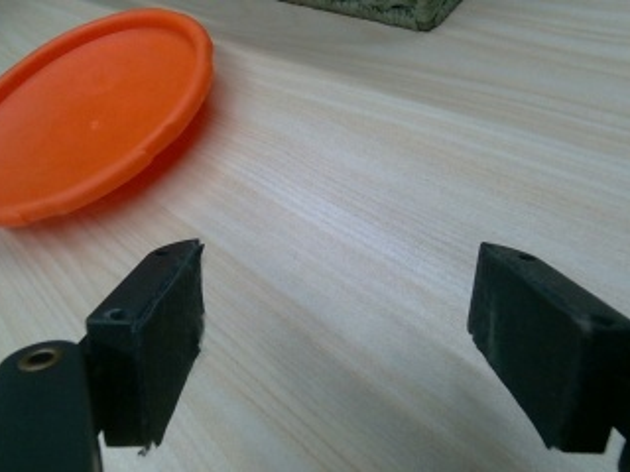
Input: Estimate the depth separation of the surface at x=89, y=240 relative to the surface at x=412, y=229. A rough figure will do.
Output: Just about 33 millimeters.
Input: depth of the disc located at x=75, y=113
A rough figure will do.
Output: Maybe 230 millimeters.
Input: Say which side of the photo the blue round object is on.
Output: The round object is on the left, but it is orange rather than blue.
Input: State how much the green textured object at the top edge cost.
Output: I can't tell its price from the photo.
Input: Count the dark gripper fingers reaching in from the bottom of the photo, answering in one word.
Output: Two
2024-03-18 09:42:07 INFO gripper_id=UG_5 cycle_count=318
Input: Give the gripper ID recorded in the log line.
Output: UG_5
